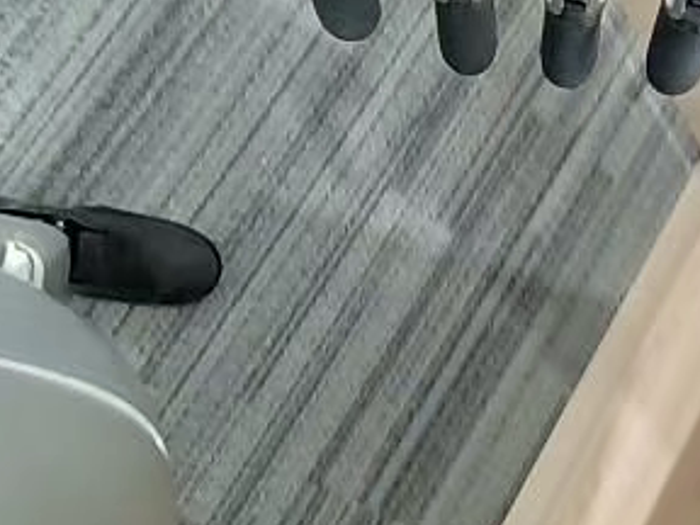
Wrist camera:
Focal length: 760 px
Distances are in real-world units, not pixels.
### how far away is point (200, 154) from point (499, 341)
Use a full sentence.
Measured point to point, point (499, 341) and point (200, 154) are 31.7 cm apart.

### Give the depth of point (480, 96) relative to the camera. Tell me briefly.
The camera depth at point (480, 96) is 69.7 cm.

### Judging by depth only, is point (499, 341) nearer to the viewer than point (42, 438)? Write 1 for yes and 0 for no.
0

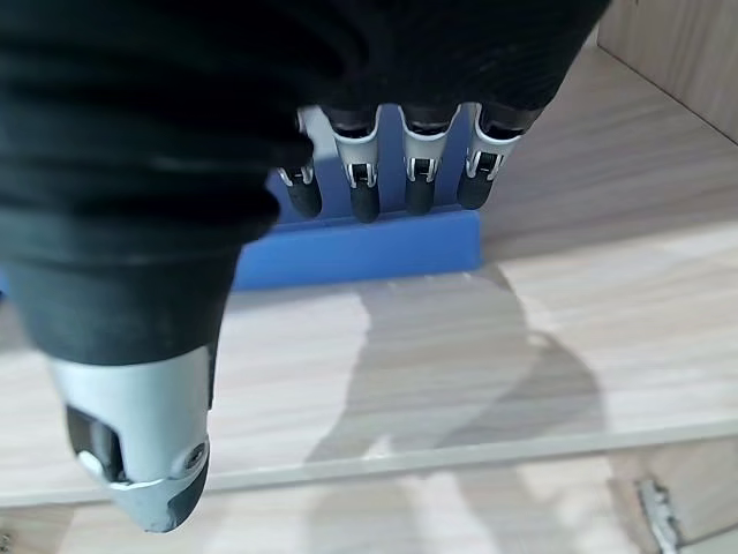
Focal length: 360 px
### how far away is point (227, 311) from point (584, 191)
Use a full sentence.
Measured point to point, point (584, 191) and point (227, 311) are 23.4 cm apart.

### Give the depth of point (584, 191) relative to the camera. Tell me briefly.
The camera depth at point (584, 191) is 22.5 cm.

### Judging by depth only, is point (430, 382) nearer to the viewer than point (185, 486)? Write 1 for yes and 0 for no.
0

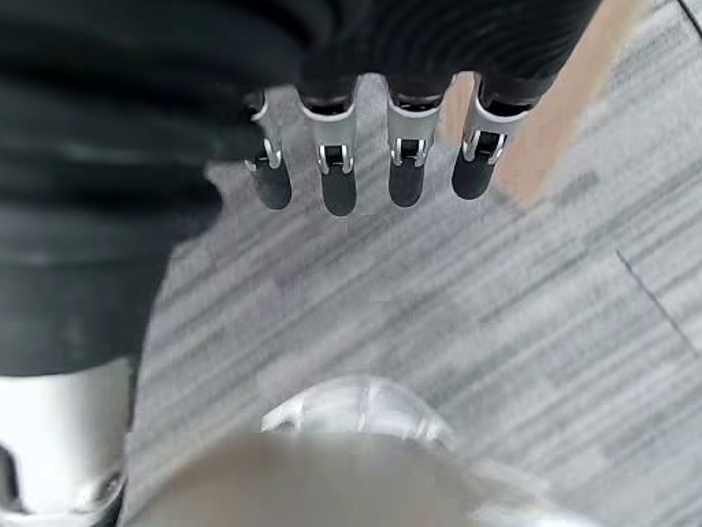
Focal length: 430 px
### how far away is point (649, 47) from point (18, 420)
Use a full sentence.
Measured point to point, point (18, 420) and point (649, 47) are 81.6 cm apart.

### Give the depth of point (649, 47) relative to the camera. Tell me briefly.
The camera depth at point (649, 47) is 65.0 cm.

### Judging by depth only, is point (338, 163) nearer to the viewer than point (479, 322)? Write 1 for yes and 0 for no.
1

